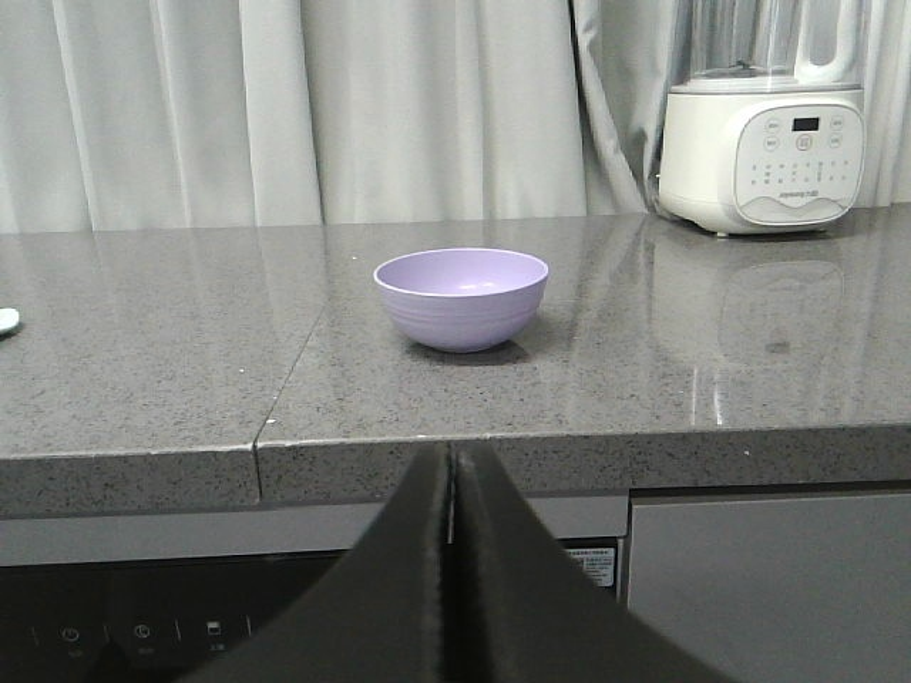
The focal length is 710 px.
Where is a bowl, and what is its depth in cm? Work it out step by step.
Location: (453, 299)
Edges: (382, 300), (540, 300)
Size in pixels = 540 − 382 = 158 px
True size ≈ 11.5 cm
Depth = focal length × true size ÷ size in pixels = 710 × 11.5 ÷ 158 = 51.7 cm
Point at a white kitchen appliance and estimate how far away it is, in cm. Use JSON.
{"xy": [763, 120], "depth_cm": 78.0}
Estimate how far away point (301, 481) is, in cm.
42.5
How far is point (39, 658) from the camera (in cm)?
48.3
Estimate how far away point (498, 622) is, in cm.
6.9
